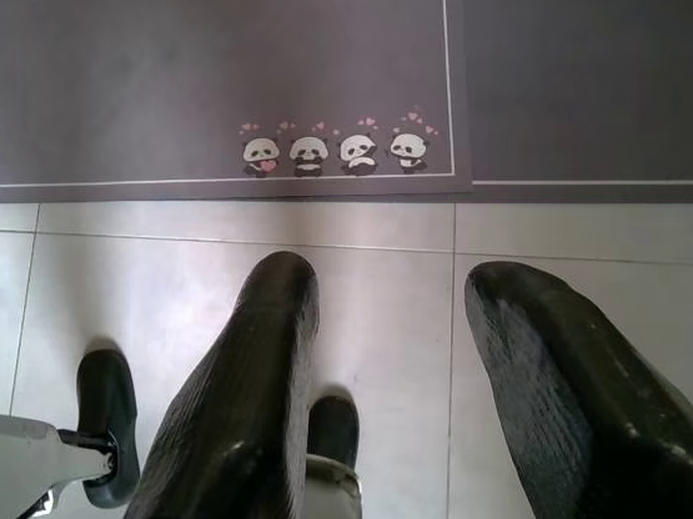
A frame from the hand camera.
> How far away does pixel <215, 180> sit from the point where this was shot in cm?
Approximately 65.8 centimetres.
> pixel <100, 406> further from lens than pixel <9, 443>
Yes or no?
Yes.
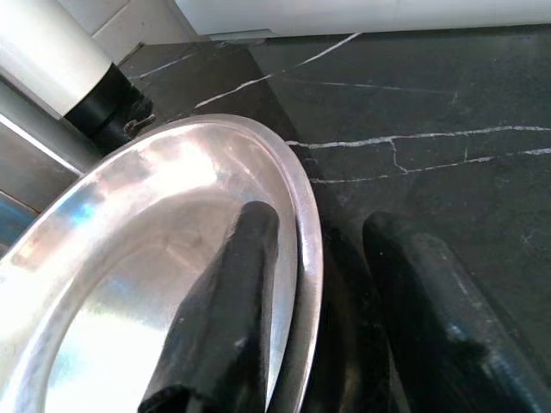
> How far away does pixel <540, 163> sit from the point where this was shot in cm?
Approximately 11.4 centimetres.
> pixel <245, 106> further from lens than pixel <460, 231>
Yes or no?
Yes.
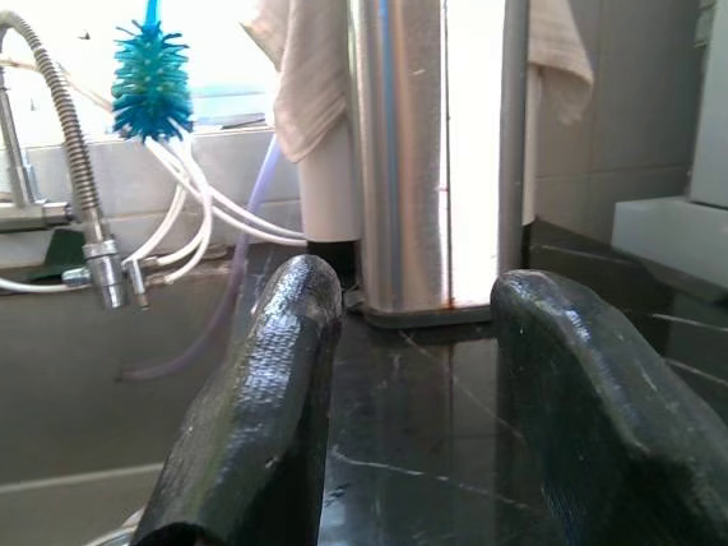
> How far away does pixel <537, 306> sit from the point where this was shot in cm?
Approximately 8.1 centimetres.
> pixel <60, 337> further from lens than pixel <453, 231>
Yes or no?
Yes.
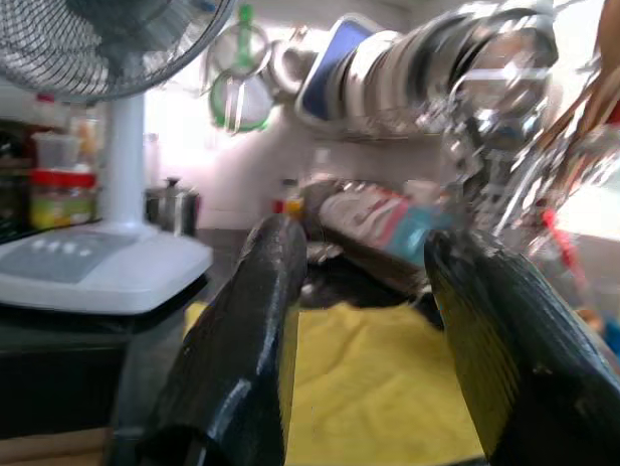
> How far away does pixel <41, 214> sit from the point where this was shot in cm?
Approximately 63.8 centimetres.
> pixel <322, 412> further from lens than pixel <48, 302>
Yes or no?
No.
